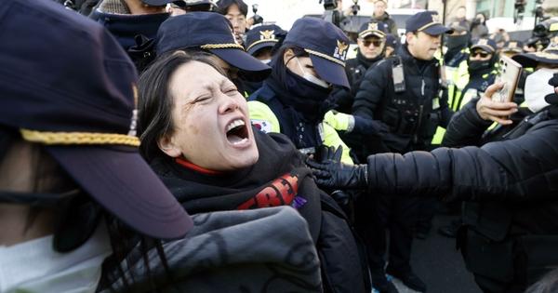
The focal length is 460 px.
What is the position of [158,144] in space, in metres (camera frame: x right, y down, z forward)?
(-0.35, -0.01, 1.33)

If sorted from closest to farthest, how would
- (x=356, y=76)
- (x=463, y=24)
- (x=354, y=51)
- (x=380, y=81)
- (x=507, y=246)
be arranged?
(x=507, y=246)
(x=380, y=81)
(x=356, y=76)
(x=354, y=51)
(x=463, y=24)

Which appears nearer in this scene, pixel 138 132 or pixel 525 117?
pixel 138 132

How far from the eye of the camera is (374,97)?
13.2 feet

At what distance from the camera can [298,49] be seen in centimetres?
229

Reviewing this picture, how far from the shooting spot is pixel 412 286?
147 inches

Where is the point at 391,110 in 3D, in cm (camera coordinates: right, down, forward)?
(100, -32, 407)

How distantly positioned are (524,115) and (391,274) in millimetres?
1974

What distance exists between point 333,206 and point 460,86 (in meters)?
5.31

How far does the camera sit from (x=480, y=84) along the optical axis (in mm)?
5367

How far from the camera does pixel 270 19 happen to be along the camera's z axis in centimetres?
926

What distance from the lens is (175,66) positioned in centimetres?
132

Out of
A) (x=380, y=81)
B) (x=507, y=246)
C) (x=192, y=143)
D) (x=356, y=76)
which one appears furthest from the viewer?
(x=356, y=76)

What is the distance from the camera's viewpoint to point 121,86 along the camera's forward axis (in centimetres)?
70

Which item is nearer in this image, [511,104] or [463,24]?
[511,104]

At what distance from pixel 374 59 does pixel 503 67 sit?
2883mm

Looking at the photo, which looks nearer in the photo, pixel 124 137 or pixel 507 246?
pixel 124 137

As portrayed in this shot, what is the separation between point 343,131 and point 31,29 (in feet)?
9.73

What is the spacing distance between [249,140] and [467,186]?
102 cm

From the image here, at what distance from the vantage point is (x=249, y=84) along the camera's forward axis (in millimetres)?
3375

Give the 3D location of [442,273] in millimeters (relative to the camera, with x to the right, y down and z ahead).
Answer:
(1435, 1112, 4008)

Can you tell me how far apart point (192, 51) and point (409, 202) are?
2721 millimetres

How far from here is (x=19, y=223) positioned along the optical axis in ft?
2.21
